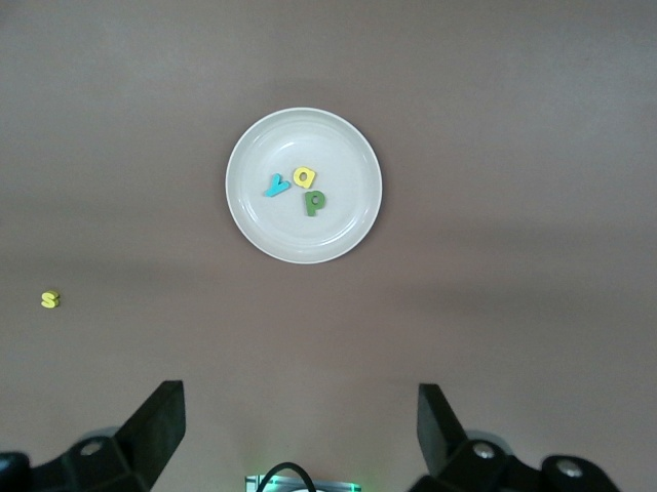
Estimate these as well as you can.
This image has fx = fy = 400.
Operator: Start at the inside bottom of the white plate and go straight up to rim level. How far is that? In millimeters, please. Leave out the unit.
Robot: 19
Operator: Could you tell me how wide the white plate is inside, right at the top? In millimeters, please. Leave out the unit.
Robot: 188
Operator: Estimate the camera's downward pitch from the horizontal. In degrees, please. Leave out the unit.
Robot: 74
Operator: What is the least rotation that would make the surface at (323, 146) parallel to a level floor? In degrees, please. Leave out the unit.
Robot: 2
